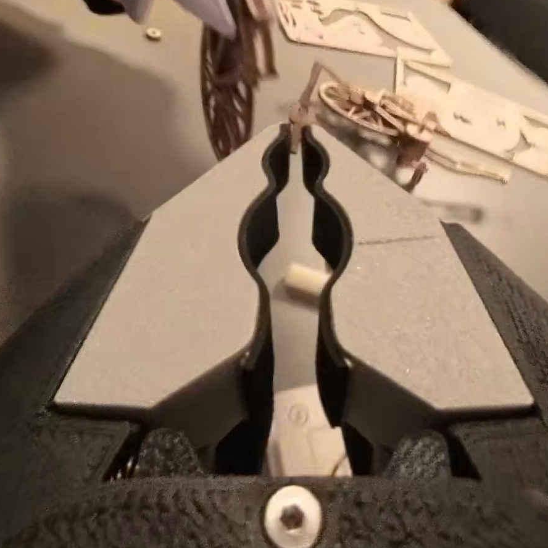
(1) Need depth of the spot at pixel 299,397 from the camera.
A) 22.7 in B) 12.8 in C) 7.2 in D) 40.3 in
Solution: C
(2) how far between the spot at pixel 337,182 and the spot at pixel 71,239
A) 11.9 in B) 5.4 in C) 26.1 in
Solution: B
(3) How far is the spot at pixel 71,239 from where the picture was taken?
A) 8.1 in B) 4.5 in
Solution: A
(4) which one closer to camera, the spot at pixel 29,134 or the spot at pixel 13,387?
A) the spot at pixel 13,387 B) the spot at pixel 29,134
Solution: A
